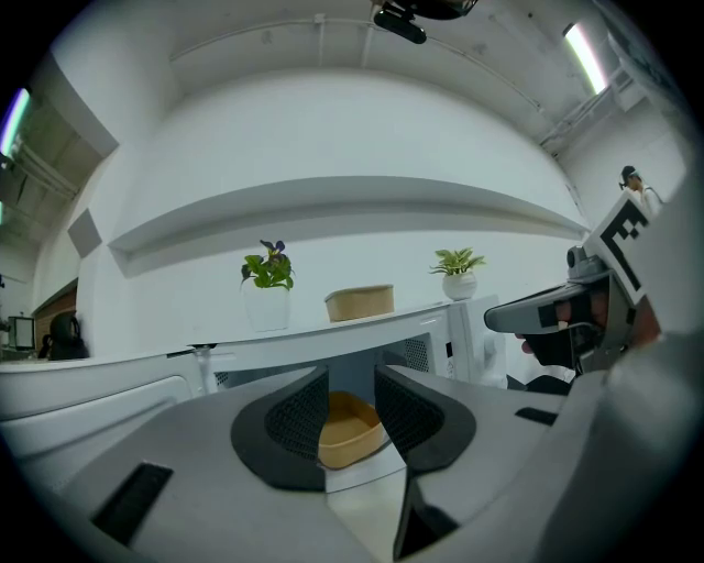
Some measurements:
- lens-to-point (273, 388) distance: 0.072m
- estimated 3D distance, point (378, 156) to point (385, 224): 0.279m
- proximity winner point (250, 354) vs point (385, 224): Point (250, 354)
